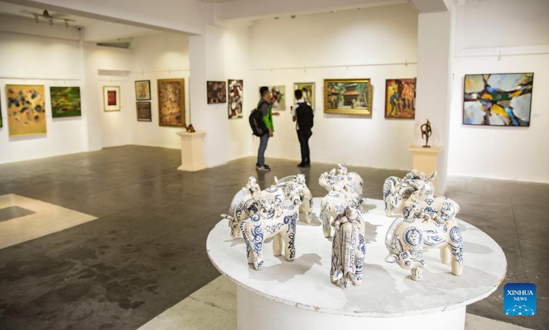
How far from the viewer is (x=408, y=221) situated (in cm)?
222

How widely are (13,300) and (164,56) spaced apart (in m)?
10.8

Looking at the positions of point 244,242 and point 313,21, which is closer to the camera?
point 244,242

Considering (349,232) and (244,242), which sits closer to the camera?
(349,232)

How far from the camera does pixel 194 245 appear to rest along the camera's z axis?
5082 millimetres

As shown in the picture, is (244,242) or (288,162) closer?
(244,242)

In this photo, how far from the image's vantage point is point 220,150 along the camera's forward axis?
418 inches

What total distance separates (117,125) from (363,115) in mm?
8842

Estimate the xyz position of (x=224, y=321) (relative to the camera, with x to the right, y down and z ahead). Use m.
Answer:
(-0.40, 1.26, 3.31)

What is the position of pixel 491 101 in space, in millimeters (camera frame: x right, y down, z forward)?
(4571, -1334, 8656)

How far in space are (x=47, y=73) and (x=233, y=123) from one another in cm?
584

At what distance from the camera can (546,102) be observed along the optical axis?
27.1 ft

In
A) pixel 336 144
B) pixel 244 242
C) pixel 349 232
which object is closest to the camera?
pixel 349 232

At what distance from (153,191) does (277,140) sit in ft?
15.3

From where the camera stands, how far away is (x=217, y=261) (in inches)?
96.7

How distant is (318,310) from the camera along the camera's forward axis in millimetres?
1943

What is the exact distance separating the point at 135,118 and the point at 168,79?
224 cm

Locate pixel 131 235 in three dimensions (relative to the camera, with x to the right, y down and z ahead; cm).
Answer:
(-190, 93, 546)

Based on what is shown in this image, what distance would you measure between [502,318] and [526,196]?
191 inches

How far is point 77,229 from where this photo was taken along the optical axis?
5723mm

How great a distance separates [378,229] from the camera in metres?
2.92

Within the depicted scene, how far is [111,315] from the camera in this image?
3.49m

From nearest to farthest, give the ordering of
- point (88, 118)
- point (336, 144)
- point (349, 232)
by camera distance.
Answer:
point (349, 232) < point (336, 144) < point (88, 118)
